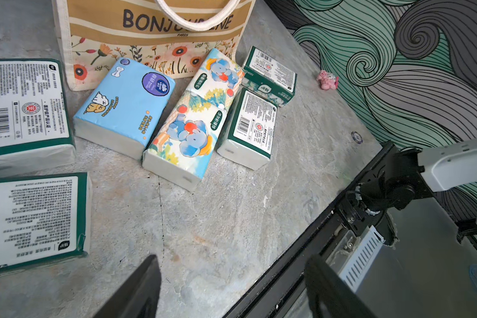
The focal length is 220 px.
The green-and-white pack lies ahead of the gripper tips, along the gripper axis, by 0.088 meters.
The green-and-white pack lies to the gripper's left.
